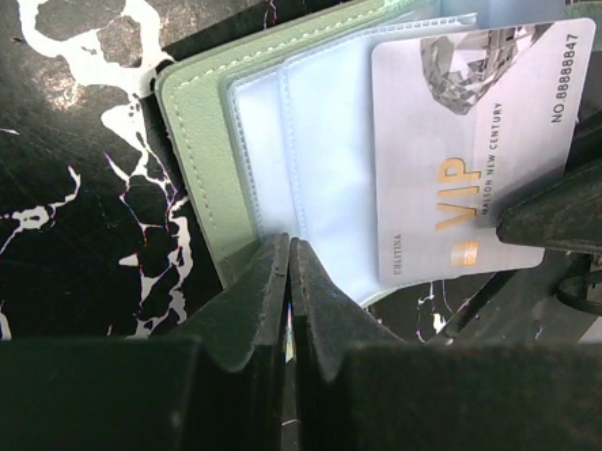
Edge to edge, the pale vip card spans 51 mm.
The distance between the lens and the card holder at x=260, y=106 is 125 mm.
From the look of it, the pale vip card is 130 mm from the camera.
